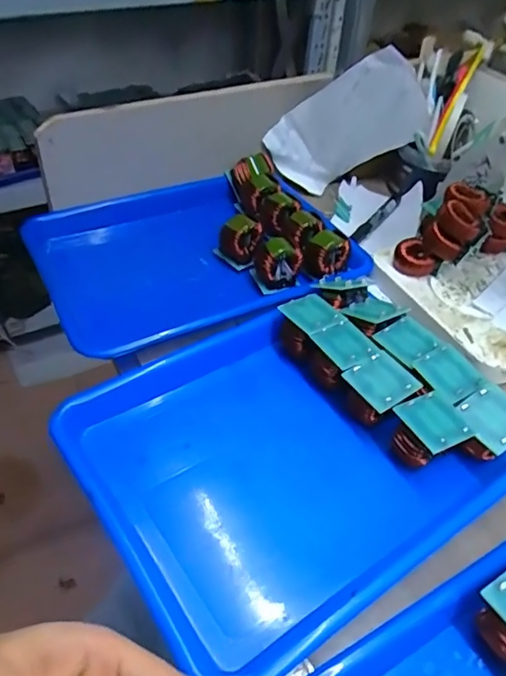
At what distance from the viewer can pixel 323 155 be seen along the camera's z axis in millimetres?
722

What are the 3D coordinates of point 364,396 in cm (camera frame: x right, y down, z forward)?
(8.9, 4.8, 40.5)

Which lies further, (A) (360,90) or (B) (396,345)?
(A) (360,90)

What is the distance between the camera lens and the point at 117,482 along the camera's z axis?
1.406ft

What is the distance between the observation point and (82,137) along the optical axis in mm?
585

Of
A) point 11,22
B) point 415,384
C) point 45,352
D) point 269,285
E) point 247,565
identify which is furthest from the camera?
point 45,352

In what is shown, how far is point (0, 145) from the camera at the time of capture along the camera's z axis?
126.1 cm

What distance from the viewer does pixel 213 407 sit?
468mm

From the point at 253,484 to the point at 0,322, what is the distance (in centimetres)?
116.7

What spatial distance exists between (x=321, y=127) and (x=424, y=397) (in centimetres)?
44.1

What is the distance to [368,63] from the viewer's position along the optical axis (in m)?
0.64

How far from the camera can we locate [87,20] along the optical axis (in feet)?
3.58

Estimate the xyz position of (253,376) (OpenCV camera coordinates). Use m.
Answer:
(0.001, 0.038, 0.484)

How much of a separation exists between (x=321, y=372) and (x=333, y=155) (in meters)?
0.39

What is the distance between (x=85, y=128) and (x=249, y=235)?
8.45 inches

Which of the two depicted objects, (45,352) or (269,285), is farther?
(45,352)

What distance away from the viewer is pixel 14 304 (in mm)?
1371

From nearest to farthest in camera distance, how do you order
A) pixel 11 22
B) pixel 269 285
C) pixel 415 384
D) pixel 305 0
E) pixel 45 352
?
pixel 415 384 → pixel 269 285 → pixel 11 22 → pixel 305 0 → pixel 45 352

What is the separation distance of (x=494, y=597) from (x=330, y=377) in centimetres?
20.6

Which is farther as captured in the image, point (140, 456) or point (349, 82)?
point (349, 82)

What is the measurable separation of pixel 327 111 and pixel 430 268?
0.889 ft

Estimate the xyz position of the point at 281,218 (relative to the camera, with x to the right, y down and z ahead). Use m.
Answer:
(0.032, -0.134, 0.596)

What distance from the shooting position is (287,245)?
20.93 inches
